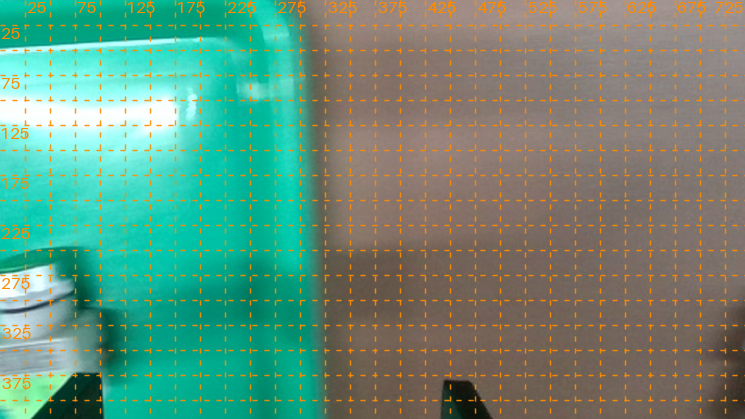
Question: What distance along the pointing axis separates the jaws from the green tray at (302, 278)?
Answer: 53 millimetres

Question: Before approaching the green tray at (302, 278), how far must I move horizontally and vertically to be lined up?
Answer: Right 8 millimetres, up 27 millimetres

